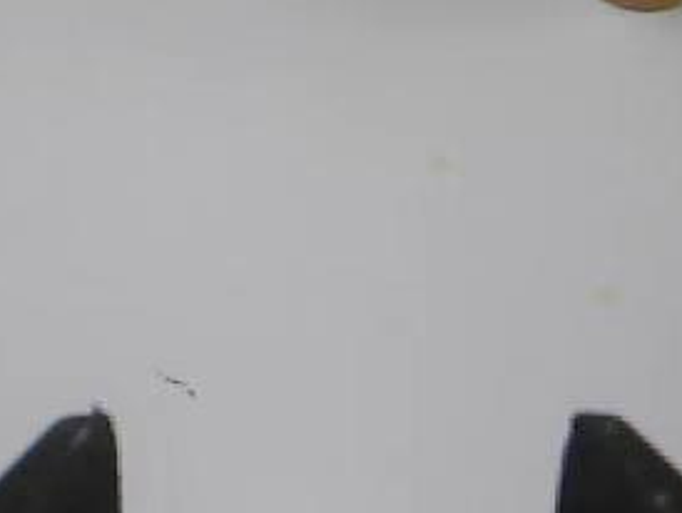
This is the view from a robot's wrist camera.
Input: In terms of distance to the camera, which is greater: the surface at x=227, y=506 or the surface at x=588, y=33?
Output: The surface at x=588, y=33
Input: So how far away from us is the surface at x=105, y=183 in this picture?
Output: Around 459 millimeters
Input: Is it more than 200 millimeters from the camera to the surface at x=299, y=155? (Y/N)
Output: Y
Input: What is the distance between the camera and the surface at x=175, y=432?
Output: Around 391 millimeters
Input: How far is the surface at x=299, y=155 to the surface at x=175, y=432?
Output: Around 127 millimeters
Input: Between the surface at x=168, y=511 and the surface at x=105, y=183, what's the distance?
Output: Around 140 millimeters
